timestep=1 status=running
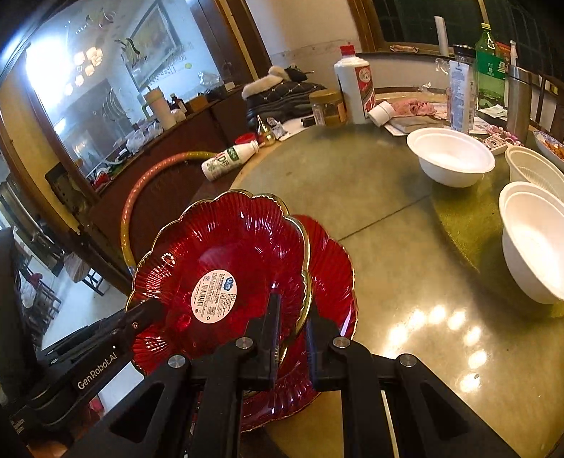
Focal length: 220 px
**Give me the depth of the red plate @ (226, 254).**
18 cm

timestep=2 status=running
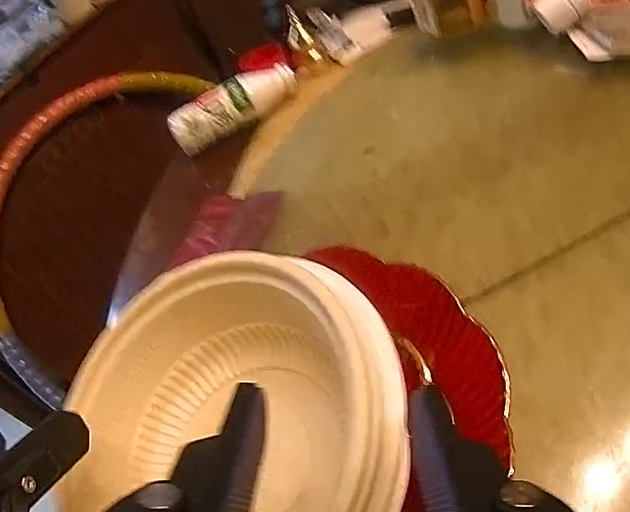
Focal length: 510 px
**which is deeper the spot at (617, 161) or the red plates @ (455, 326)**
the spot at (617, 161)

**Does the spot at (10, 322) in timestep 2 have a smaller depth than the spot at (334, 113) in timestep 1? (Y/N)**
N

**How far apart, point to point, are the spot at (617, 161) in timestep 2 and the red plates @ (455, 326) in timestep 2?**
23 cm

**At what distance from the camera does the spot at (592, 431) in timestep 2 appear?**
23 cm

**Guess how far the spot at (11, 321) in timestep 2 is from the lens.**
99 cm

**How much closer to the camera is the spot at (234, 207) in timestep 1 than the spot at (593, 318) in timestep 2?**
9 cm

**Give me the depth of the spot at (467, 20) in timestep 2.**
46 cm

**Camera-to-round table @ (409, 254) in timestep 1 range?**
23 cm

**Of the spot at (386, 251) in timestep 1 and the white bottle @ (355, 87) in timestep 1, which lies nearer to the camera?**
the spot at (386, 251) in timestep 1

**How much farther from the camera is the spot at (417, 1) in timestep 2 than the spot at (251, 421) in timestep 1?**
37 cm

